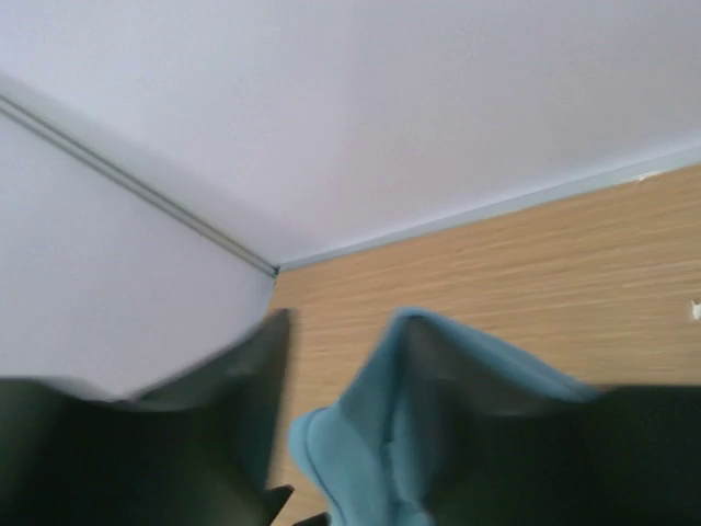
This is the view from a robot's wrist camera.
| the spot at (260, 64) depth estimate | 56.0 centimeters |
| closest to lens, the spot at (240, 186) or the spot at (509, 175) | the spot at (509, 175) |
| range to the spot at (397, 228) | 81.4 centimeters |
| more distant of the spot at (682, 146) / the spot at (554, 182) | the spot at (554, 182) |
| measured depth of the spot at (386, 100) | 56.7 centimeters |
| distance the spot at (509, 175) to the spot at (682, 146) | 20.8 centimeters |
